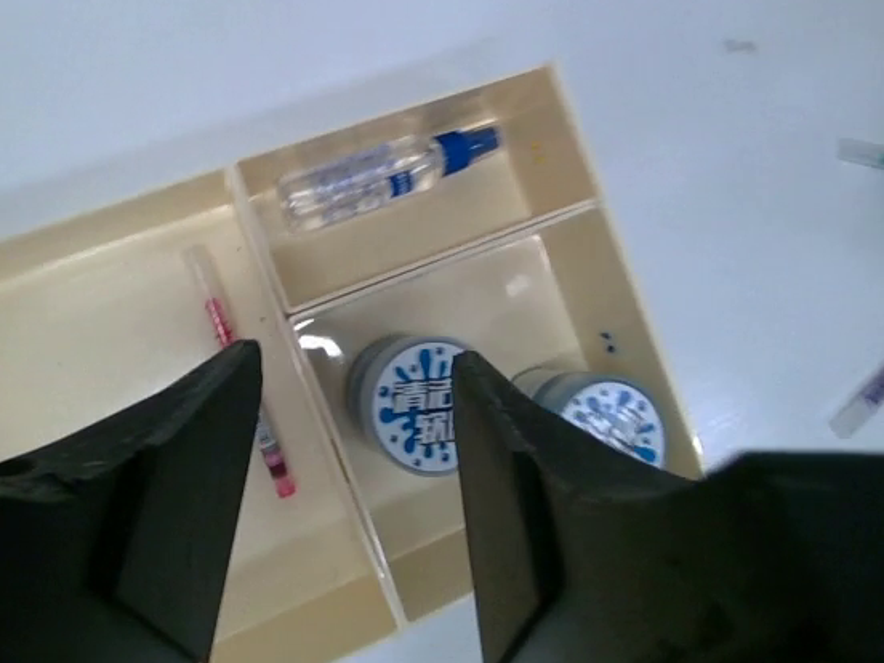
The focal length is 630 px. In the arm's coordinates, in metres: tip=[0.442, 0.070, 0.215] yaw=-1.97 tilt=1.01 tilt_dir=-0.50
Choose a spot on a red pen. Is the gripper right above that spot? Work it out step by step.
Red pen: at (197, 260)
Where the gripper would land: (314, 361)
Gap right in the picture ≈ -0.060 m
Gap up in the picture ≈ 0.054 m
Picture right, in the arm's axes = (cos(yaw), sin(yaw)) = (cos(-1.97), sin(-1.97)) = (-0.389, -0.921)
Picture up, in the arm's axes = (-sin(yaw), cos(yaw)) = (0.921, -0.389)
Move = gap right · picture right + gap up · picture up = -0.060 · (-0.389, -0.921) + 0.054 · (0.921, -0.389) = (0.073, 0.034) m
Goal = tip + move = (0.442, 0.070) + (0.073, 0.034) = (0.515, 0.104) m
Length of the move = √(0.073² + 0.034²) = 0.081 m
Lined up (within 0.02 m)? 0.081 ≥ 0.02, so no
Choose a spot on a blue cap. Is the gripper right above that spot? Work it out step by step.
Blue cap: at (462, 148)
Where the gripper would land: (314, 361)
Gap right in the picture ≈ 0.081 m
Gap up in the picture ≈ 0.118 m
Picture right, in the arm's axes = (cos(yaw), sin(yaw)) = (cos(-1.97), sin(-1.97)) = (-0.389, -0.921)
Picture up, in the arm's axes = (-sin(yaw), cos(yaw)) = (0.921, -0.389)
Move = gap right · picture right + gap up · picture up = 0.081 · (-0.389, -0.921) + 0.118 · (0.921, -0.389) = (0.077, -0.121) m
Goal = tip + move = (0.442, 0.070) + (0.077, -0.121) = (0.519, -0.051) m
Length of the move = √(0.077² + (-0.121)²) = 0.143 m
Lined up (within 0.02 m)? 0.143 ≥ 0.02, so no
